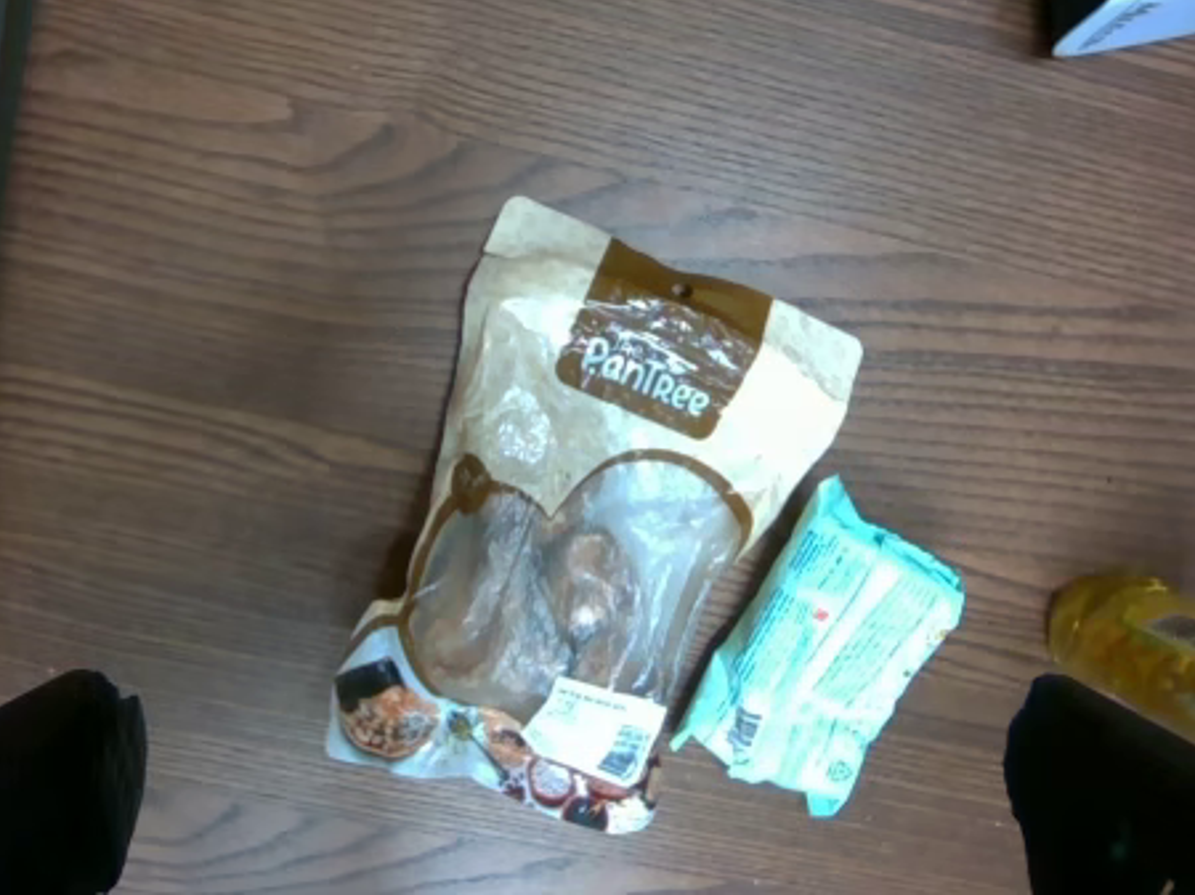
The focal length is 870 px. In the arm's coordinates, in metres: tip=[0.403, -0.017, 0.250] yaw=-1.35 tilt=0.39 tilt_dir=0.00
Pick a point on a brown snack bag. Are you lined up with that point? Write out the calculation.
Brown snack bag: pixel (651, 386)
Spot straight below the gripper: (489, 462)
Error right in the image ≈ 0.064 m
Error up in the image ≈ 0.028 m
Image right, in the arm's axes = (cos(yaw), sin(yaw)) = (cos(-1.35), sin(-1.35)) = (0.219, -0.976)
Image up, in the arm's axes = (-sin(yaw), cos(yaw)) = (0.976, 0.219)
Move = error right × image right + error up × image up = 0.064 × (0.219, -0.976) + 0.028 × (0.976, 0.219) = (0.041, -0.056) m
Goal = tip + move = (0.403, -0.017) + (0.041, -0.056) = (0.444, -0.073) m
Length of the move = √(0.041² + (-0.056)²) = 0.069 m
Lined up (within 0.02 m)? 0.069 ≥ 0.02, so no
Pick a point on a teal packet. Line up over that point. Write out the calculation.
Teal packet: pixel (845, 625)
Spot straight below the gripper: (489, 462)
Error right in the image ≈ 0.141 m
Error up in the image ≈ -0.065 m
Image right, in the arm's axes = (cos(yaw), sin(yaw)) = (cos(-1.35), sin(-1.35)) = (0.219, -0.976)
Image up, in the arm's axes = (-sin(yaw), cos(yaw)) = (0.976, 0.219)
Move = error right × image right + error up × image up = 0.141 × (0.219, -0.976) + (-0.065) × (0.976, 0.219) = (-0.033, -0.152) m
Goal = tip + move = (0.403, -0.017) + (-0.033, -0.152) = (0.370, -0.169) m
Length of the move = √((-0.033)² + (-0.152)²) = 0.156 m
Lined up before the move (within 0.02 m)? 0.156 ≥ 0.02, so no
